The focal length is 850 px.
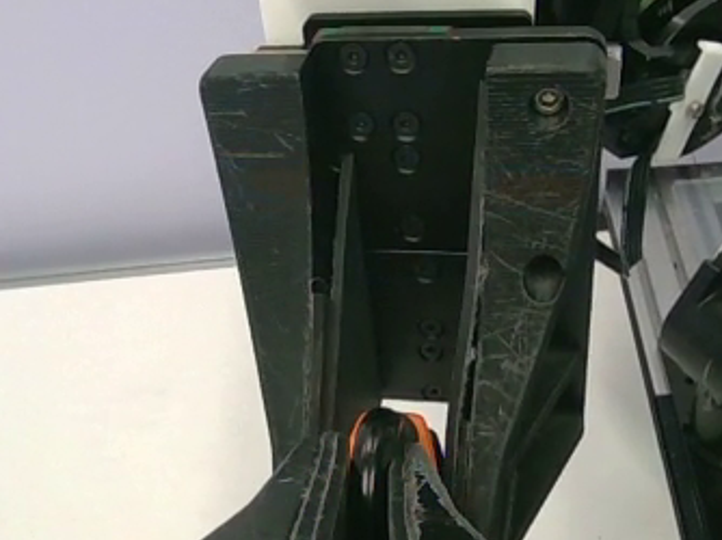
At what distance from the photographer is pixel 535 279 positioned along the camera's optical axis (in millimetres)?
171

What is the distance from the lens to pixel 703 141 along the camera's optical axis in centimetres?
28.0

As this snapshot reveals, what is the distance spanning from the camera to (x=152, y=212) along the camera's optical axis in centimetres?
83.0

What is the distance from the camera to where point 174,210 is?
0.826m

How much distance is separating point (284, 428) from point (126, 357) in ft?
1.854

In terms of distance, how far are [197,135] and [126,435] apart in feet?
0.892

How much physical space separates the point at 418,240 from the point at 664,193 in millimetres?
637

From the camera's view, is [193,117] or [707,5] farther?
[193,117]

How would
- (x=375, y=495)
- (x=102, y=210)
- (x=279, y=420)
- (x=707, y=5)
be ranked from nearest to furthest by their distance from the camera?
1. (x=375, y=495)
2. (x=279, y=420)
3. (x=707, y=5)
4. (x=102, y=210)

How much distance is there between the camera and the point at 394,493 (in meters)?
0.112

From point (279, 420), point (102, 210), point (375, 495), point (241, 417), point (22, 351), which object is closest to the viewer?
point (375, 495)

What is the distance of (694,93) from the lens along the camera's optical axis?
0.882ft

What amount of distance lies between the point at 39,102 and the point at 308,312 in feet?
2.109

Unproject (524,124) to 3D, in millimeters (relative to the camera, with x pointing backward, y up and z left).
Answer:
(-163, 27, -31)

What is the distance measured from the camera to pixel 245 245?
0.615 feet

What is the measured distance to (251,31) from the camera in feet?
2.286

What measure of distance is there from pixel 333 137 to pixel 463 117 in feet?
0.092

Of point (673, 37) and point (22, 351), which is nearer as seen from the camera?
point (673, 37)

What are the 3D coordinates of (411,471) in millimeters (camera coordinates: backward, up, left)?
(-119, -29, -7)

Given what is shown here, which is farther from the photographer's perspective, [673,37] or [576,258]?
[673,37]

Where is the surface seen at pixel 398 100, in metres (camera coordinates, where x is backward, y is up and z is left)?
(-0.180, 0.035, -0.008)

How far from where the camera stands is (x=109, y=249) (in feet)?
2.841

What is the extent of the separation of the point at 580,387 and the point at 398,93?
7.5cm
